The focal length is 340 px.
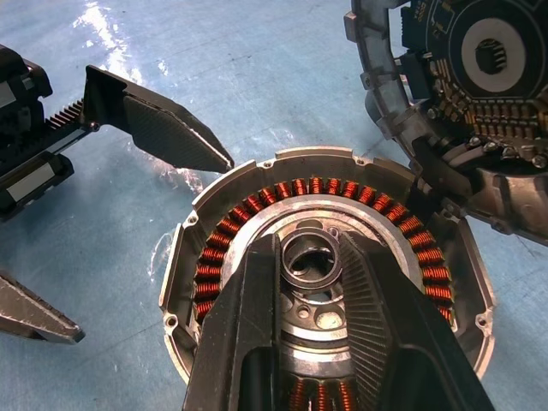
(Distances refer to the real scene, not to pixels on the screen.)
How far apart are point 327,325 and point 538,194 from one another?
0.198 feet

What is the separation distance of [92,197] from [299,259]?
0.112m

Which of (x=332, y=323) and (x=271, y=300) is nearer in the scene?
(x=271, y=300)

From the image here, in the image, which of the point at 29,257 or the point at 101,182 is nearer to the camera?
the point at 29,257

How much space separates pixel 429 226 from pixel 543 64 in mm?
60

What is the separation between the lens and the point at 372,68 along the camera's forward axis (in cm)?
10.5

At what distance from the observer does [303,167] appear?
0.128 m

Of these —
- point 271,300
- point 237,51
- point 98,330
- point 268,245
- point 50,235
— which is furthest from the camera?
point 237,51

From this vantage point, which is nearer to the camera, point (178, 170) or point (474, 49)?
point (474, 49)

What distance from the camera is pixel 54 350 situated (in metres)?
0.123

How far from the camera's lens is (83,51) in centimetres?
23.3

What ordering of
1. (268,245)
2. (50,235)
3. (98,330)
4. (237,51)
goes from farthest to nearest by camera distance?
1. (237,51)
2. (50,235)
3. (98,330)
4. (268,245)

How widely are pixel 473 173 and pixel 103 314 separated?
135 millimetres

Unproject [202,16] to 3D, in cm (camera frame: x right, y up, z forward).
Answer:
(-5.0, 14.2, 25.2)

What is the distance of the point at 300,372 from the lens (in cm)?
8.8

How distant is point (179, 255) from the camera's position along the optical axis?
0.106m

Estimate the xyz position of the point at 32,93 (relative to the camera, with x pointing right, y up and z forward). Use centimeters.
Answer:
(-9.0, 4.3, 12.8)

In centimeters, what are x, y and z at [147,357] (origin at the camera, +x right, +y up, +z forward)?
(-4.4, -5.5, 12.1)

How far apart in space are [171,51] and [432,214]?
199 millimetres

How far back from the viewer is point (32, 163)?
13.7cm

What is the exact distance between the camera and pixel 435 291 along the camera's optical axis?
9.8cm

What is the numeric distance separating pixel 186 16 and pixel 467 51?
23.2 centimetres

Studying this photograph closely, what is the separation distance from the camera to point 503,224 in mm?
87
